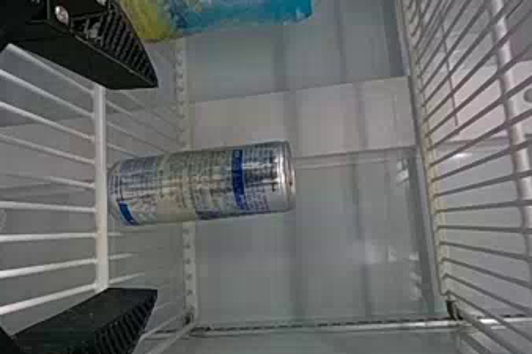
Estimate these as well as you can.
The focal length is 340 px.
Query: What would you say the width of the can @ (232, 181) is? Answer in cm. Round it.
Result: 5cm or so.
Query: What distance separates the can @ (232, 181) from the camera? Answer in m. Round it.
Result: I'd say 0.23m.
